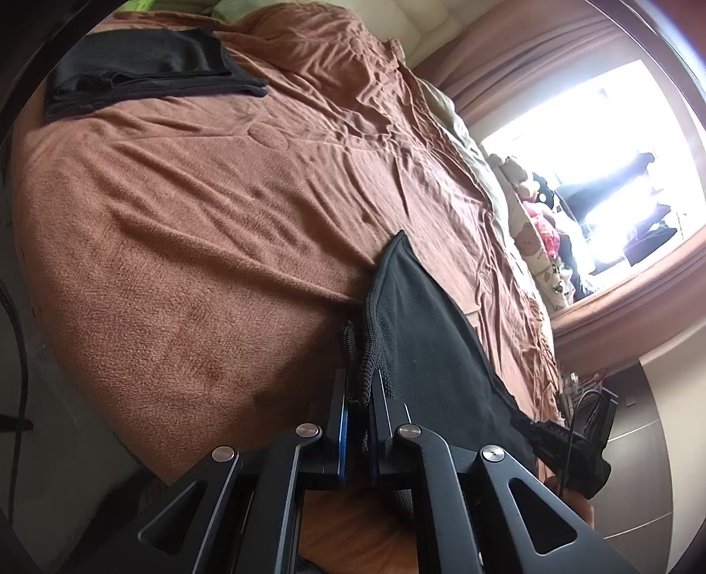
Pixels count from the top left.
Camera-to-spot at <551, 258> range in centimeters? Answer: Roughly 142.1 centimeters from the viewpoint.
Depth reading at the spot at <326, 438> in centimeters? Answer: Somewhere near 7.6 centimeters.
Quick sanity check: the spot at <168, 465> more than 4 centimeters out from the camera? True or false? Answer: true
